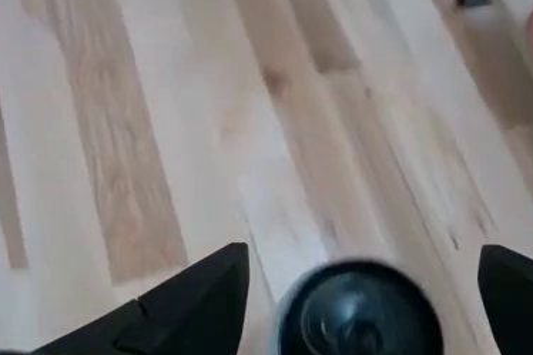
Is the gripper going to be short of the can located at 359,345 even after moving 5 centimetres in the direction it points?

no

